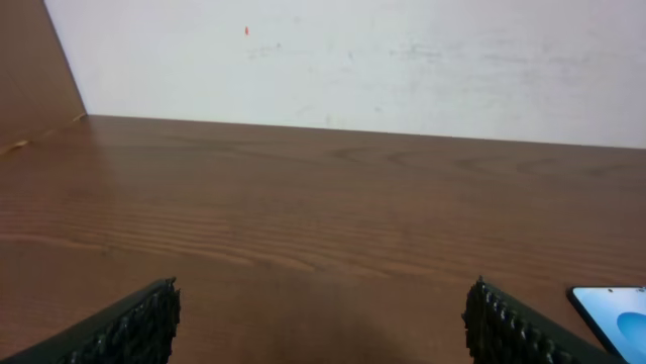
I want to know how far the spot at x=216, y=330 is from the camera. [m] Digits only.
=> 0.266
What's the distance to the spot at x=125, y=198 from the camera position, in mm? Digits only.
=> 417
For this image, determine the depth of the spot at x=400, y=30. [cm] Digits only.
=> 52.0
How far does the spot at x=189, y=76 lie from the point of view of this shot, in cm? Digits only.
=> 59.5
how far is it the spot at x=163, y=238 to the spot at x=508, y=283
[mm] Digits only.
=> 358
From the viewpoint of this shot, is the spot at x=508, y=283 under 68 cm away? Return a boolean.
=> true
